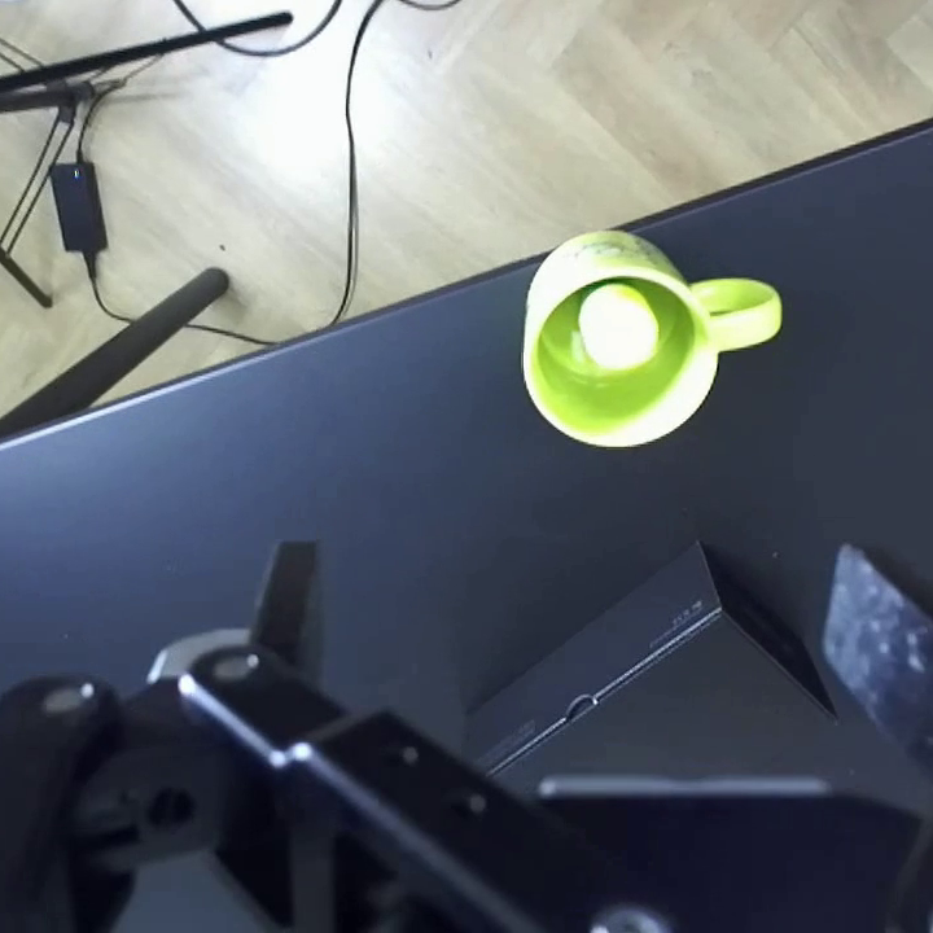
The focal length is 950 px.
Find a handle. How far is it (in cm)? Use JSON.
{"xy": [741, 299], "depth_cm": 47.8}
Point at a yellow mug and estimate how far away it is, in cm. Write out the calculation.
Position in the image: (633, 332)
Edge pixels: (603, 446), (671, 263)
Apparent size = sqrt((671 - 603)^2 + (446 - 263)^2) = 195 px
Actual size: about 8.9 cm
Depth = focal length * actual size / apparent size = 950 * 8.9 / 195 = 43.4 cm
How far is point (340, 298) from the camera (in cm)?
131.8
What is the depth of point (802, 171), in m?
0.484
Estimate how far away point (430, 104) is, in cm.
120.0
